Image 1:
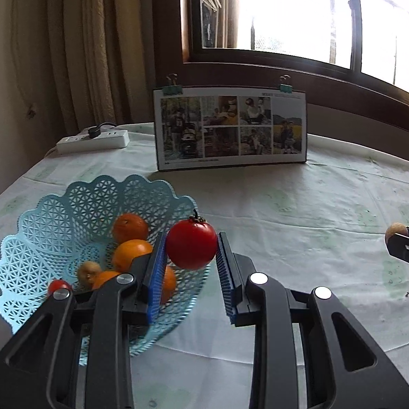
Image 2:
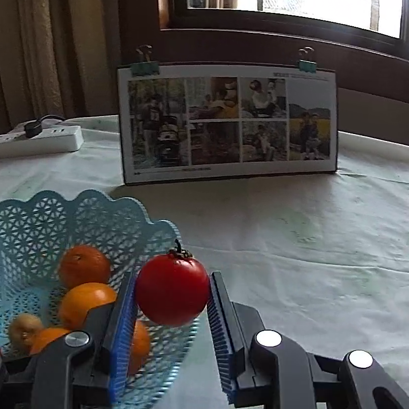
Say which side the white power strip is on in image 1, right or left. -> Left
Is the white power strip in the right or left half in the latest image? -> Left
